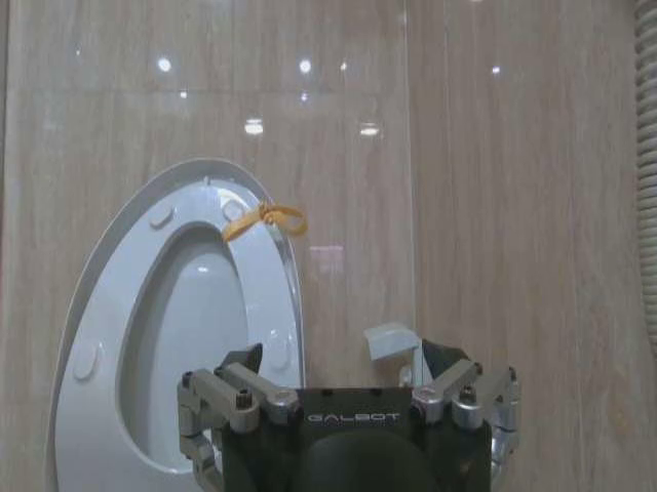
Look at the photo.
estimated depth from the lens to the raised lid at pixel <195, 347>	58.6cm.
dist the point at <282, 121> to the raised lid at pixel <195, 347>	54.9cm.
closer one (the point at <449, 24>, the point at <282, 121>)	The point at <449, 24>.
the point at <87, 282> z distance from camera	58.4cm.
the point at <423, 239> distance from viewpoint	85.1cm.
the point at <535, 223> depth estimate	43.1cm.
